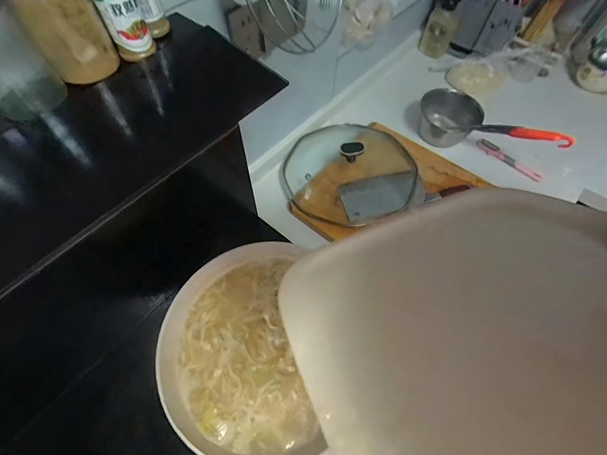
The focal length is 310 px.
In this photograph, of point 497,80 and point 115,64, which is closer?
point 115,64

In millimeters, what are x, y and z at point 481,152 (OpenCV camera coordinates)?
(464, -196, 805)

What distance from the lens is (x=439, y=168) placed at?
746 millimetres

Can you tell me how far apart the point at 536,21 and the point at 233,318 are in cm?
122.9

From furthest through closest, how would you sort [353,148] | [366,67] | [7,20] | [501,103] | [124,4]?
[501,103] > [366,67] > [353,148] > [124,4] > [7,20]

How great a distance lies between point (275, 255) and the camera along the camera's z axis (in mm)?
534

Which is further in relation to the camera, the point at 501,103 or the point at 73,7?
the point at 501,103

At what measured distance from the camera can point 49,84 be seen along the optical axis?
1.010 feet

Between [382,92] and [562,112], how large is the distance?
552mm

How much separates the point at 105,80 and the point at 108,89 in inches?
0.52

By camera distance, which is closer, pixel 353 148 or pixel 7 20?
pixel 7 20

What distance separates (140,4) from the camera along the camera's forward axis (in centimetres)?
32.6

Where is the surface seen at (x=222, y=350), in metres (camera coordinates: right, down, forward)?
(-0.121, 0.184, 0.462)

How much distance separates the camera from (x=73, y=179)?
1.310 feet

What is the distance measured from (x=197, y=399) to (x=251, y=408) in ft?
0.250

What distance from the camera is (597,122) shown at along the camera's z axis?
94.3 centimetres

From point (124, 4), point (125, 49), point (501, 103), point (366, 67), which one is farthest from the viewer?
point (501, 103)

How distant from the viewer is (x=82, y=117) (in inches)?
13.91

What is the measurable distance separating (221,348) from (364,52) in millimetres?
710

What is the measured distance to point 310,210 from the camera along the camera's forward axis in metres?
0.694

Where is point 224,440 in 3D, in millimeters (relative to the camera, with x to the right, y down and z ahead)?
(-104, 280, 406)

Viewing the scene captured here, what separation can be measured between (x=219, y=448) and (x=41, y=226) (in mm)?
367

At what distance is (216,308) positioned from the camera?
49.4 centimetres
